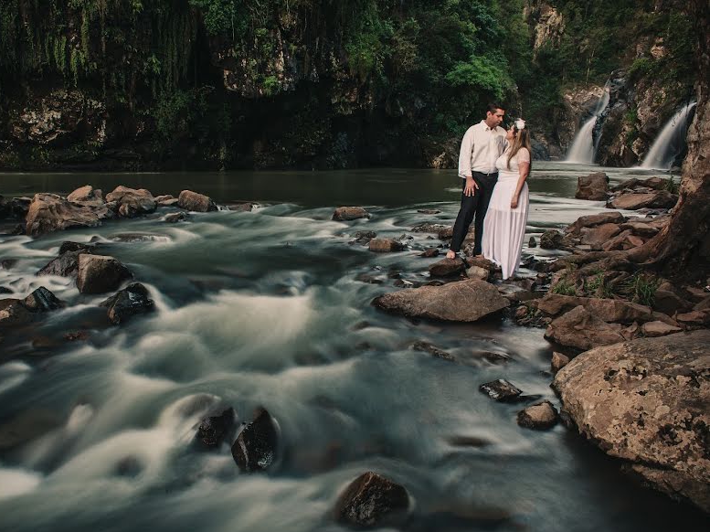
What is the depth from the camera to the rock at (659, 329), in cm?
390.6
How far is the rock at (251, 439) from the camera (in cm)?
291.0
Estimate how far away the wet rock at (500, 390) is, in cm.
343.6
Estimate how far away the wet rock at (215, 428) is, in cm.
307.0
